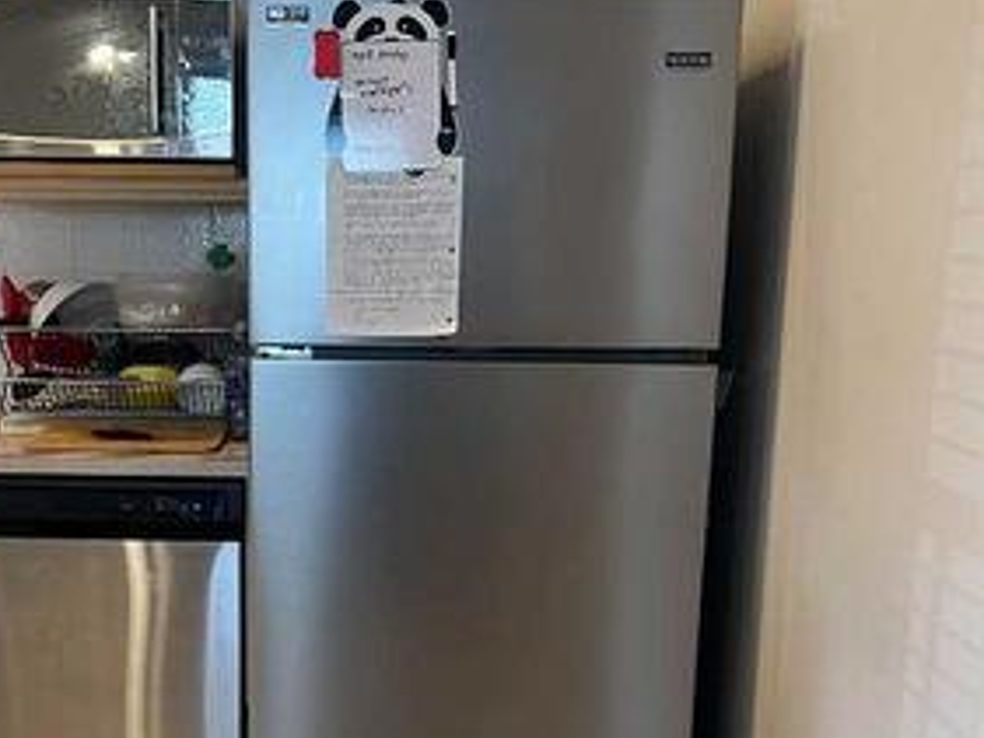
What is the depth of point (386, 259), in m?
1.978
